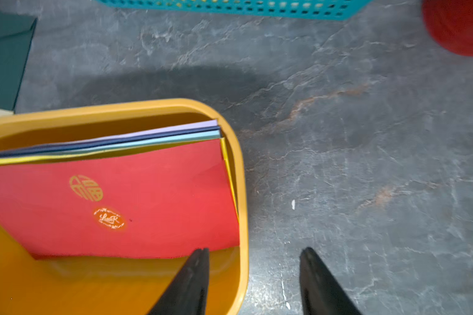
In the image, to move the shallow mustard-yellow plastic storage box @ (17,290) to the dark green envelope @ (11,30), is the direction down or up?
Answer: Up.
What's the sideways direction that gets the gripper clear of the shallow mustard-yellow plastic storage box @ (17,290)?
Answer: Right.
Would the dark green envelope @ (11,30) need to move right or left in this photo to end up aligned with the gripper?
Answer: Right.
